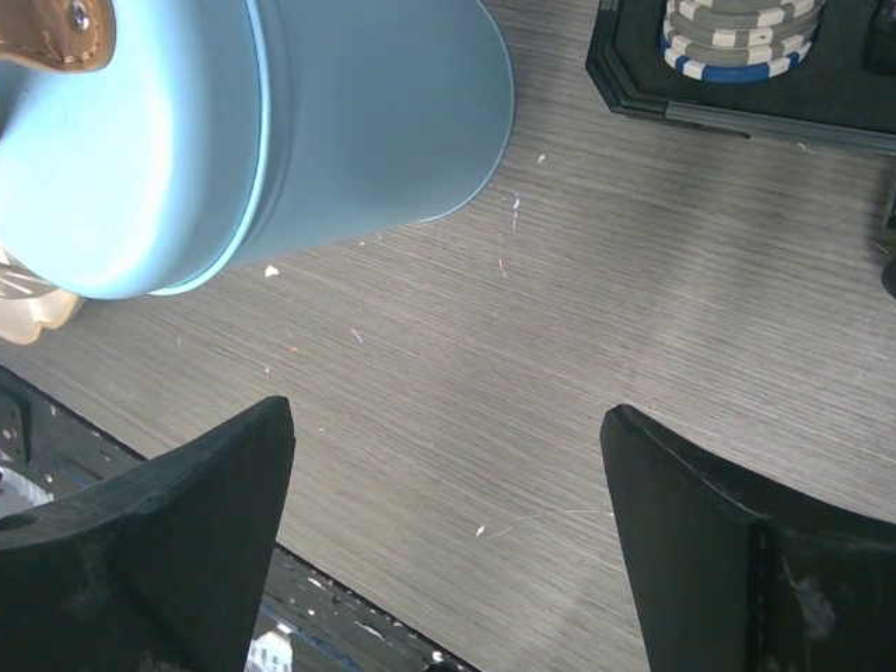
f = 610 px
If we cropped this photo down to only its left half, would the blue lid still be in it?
Yes
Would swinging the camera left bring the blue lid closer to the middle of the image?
Yes
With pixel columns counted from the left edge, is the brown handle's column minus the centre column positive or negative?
Negative
